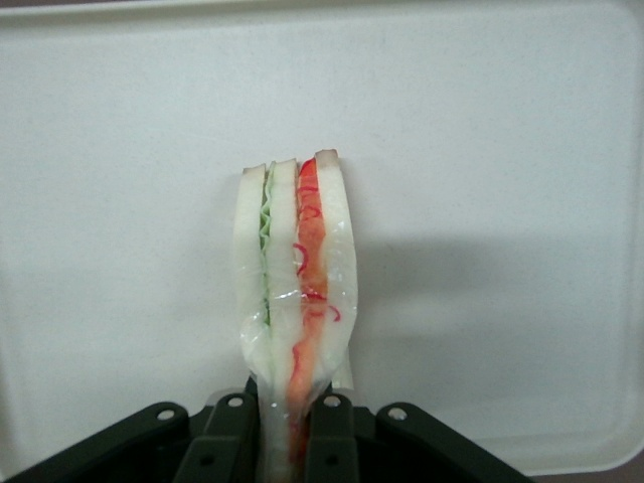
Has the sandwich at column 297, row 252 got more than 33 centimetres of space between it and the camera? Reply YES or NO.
NO
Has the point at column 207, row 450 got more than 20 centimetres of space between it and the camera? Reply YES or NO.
NO
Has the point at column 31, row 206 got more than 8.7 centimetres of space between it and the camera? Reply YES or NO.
YES
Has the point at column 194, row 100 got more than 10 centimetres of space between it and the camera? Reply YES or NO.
YES
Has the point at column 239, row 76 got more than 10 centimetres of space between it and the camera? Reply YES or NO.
YES
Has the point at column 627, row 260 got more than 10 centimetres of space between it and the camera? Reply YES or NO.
YES
